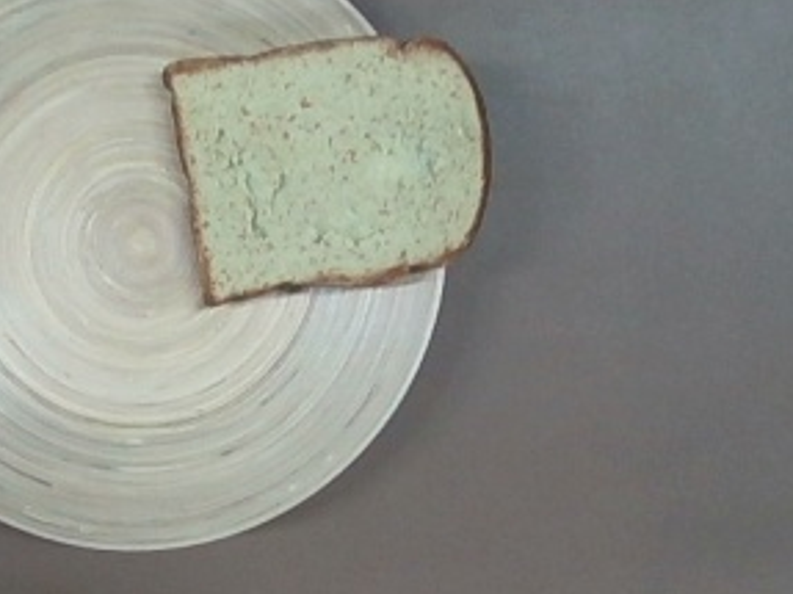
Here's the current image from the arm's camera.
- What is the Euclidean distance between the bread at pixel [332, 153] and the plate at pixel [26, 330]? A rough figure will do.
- About 178 mm.
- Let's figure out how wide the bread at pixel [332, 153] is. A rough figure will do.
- About 139 mm.
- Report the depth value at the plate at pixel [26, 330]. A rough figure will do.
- About 543 mm.
